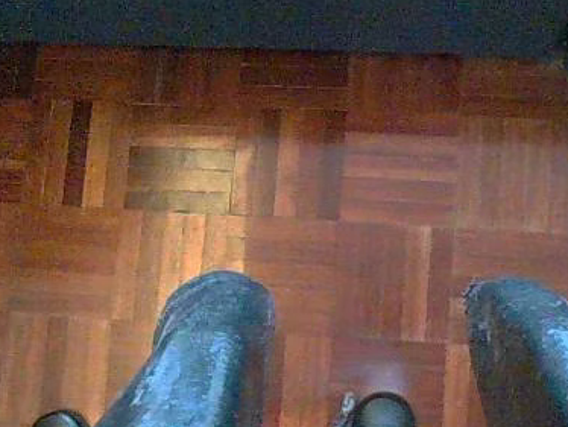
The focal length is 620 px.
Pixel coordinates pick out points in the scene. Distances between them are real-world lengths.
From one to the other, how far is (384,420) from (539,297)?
0.591 meters

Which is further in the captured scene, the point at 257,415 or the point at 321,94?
the point at 321,94

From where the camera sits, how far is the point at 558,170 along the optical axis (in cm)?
67.2

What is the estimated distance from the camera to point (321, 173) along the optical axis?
0.717 metres

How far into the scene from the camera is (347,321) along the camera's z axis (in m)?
0.682

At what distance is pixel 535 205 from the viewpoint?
671 mm

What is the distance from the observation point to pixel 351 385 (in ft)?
2.192

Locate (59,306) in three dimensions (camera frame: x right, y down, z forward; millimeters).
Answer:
(-259, 110, 740)

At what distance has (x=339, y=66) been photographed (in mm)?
732

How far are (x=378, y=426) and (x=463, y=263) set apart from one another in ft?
0.666

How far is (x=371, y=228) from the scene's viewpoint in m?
0.696

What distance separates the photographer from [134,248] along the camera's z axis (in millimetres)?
738

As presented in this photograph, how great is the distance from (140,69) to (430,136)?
0.356m

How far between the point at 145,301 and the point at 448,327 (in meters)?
0.349

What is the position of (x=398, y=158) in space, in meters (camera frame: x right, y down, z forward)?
(0.133, -0.062, 0.704)

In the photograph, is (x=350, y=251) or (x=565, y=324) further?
(x=350, y=251)

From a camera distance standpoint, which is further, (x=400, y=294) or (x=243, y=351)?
(x=400, y=294)

